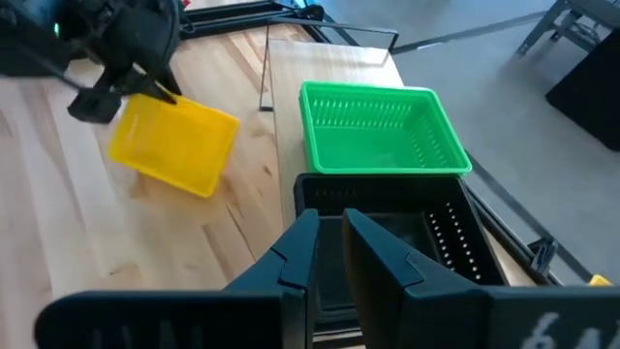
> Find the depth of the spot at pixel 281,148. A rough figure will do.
The camera is 0.36 m from the spot at pixel 281,148.
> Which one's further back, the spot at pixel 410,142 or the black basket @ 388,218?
The spot at pixel 410,142, I'd say.
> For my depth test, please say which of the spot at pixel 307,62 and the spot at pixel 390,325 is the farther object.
The spot at pixel 307,62 is further away.
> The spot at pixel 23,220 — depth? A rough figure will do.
Looks like 0.41 m.
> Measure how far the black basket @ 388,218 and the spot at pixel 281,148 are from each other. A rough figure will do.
The distance is about 0.14 m.
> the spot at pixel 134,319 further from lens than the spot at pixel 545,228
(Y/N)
N
